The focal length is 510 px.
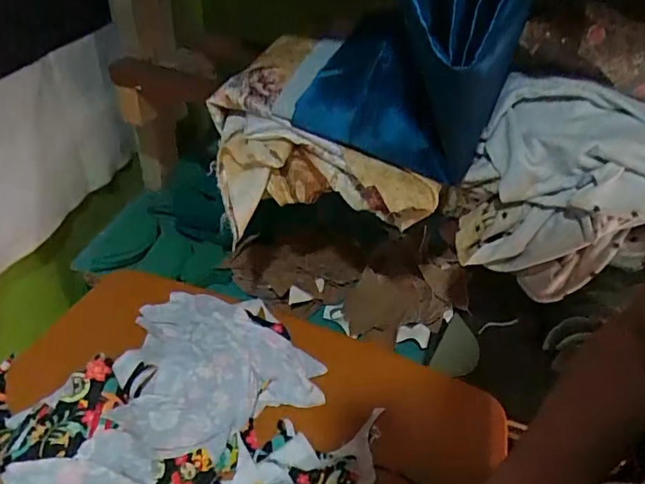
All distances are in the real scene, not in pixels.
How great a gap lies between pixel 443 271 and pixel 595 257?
24.0cm

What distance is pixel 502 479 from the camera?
347 millimetres

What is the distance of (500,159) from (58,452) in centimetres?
45.9

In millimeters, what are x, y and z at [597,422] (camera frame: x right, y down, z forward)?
(188, 123, 350)

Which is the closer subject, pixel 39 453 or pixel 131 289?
pixel 39 453

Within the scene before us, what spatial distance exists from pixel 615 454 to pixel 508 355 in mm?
448

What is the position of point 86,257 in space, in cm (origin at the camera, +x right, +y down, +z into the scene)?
(-33.9, 2.2, 74.3)

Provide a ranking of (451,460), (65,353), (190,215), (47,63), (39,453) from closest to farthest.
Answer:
(39,453) → (451,460) → (65,353) → (47,63) → (190,215)

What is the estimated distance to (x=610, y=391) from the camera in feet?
1.16

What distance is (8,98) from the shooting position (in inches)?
25.19

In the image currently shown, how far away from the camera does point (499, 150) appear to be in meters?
0.48

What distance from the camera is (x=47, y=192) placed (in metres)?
0.73

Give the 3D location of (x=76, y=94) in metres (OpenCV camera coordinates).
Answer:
(-0.360, -0.217, 0.757)

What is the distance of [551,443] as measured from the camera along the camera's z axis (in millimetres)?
353

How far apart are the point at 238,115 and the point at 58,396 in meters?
0.31

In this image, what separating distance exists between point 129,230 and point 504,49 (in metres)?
0.58

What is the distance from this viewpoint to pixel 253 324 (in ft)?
1.81

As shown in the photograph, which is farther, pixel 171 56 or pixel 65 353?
pixel 171 56

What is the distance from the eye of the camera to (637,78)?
1.548 feet

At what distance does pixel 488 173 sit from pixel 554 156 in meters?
0.06

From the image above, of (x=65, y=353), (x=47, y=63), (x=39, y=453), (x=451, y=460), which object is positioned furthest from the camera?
(x=47, y=63)

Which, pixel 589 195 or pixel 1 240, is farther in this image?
pixel 1 240

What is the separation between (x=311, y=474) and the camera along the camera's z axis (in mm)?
448
